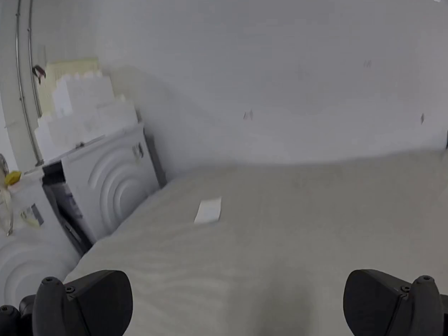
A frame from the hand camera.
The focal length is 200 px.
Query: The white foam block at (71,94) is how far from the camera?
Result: 641 mm
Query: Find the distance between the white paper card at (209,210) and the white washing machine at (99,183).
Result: 511 mm
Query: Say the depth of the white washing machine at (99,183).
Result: 747 mm
